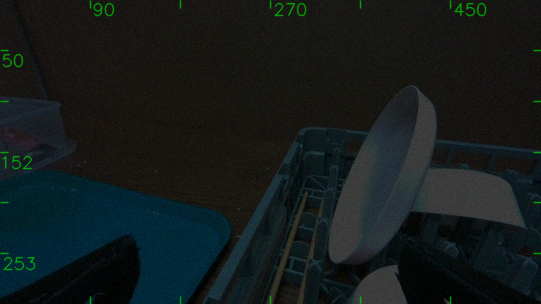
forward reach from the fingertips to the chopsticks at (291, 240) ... 17.7 cm
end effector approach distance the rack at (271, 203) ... 15.3 cm
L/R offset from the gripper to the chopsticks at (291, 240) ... Right by 2.6 cm
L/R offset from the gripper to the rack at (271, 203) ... Right by 0.3 cm
